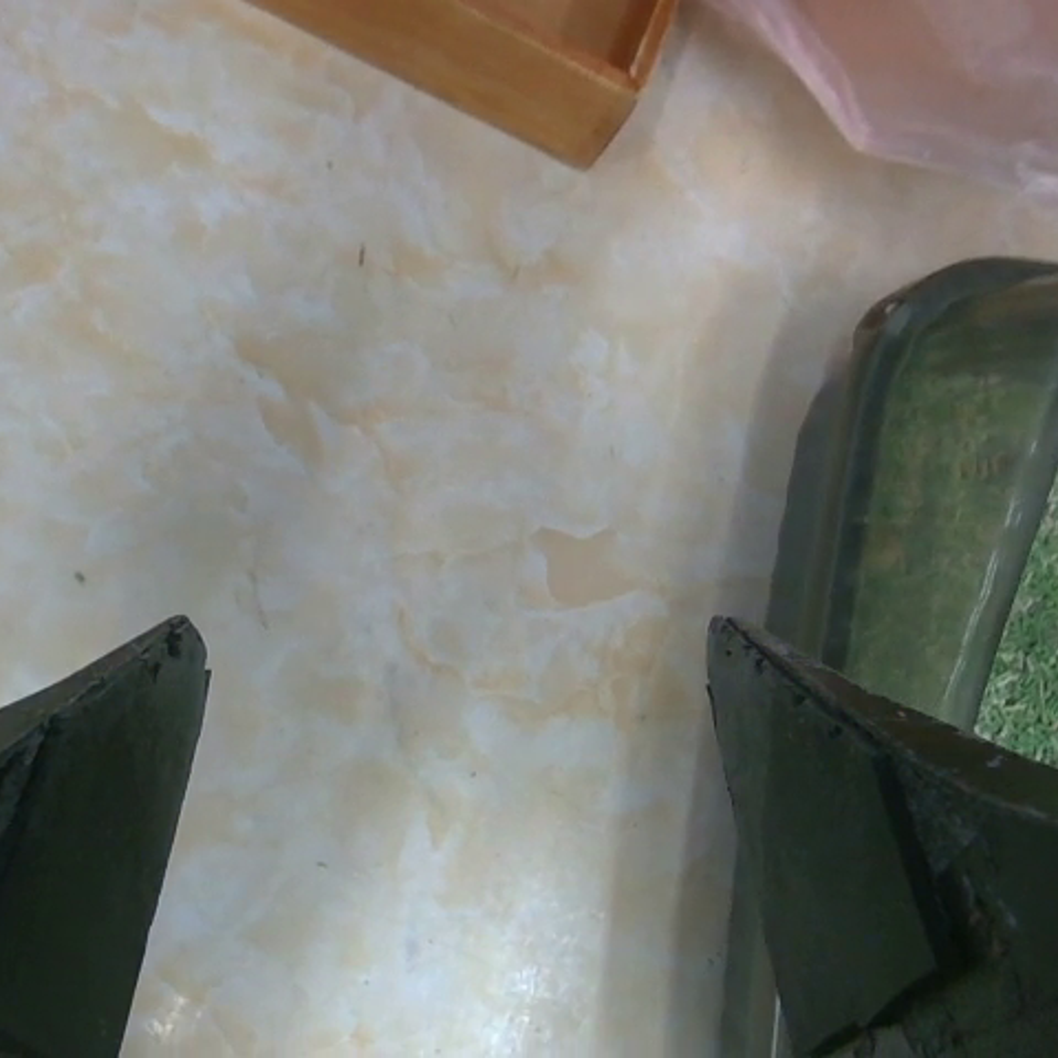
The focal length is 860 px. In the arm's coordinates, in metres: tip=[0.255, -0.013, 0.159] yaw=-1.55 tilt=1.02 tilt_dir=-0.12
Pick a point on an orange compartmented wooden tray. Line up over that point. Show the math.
Orange compartmented wooden tray: at (552, 71)
Spot straight below the gripper: (365, 643)
Offset right in the picture ~ 0.052 m
Offset up in the picture ~ 0.184 m
Picture right, in the arm's axes = (cos(yaw), sin(yaw)) = (cos(-1.55), sin(-1.55)) = (0.021, -1.000)
Picture up, in the arm's axes = (-sin(yaw), cos(yaw)) = (1.000, 0.021)
Move = offset right * picture right + offset up * picture up = 0.052 * (0.021, -1.000) + 0.184 * (1.000, 0.021) = (0.185, -0.048) m
Target = tip + move = (0.255, -0.013) + (0.185, -0.048) = (0.440, -0.061) m
Distance to move = sqrt(0.185**2 + (-0.048)**2) = 0.191 m
Lined up to begin with (within 0.02 m)? 0.191 >= 0.02, so no
